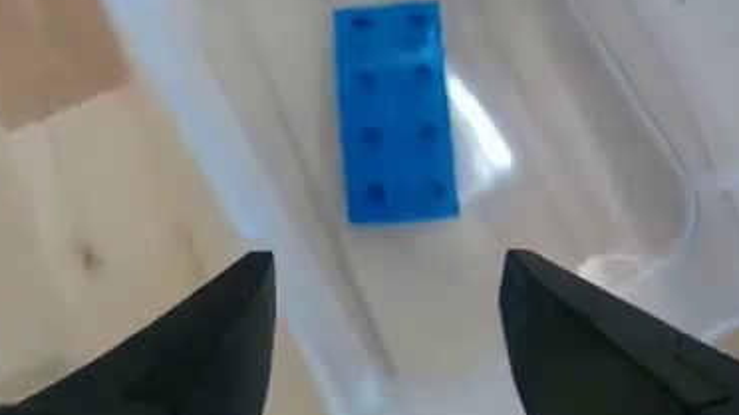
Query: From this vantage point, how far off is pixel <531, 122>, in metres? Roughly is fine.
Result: 0.21 metres
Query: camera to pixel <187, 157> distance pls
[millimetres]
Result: 202 millimetres
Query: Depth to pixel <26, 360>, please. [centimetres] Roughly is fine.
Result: 20 centimetres
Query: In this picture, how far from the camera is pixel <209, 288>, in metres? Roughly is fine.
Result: 0.09 metres
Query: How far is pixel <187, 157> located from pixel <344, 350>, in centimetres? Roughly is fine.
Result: 8 centimetres
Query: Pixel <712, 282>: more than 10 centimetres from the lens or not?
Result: Yes
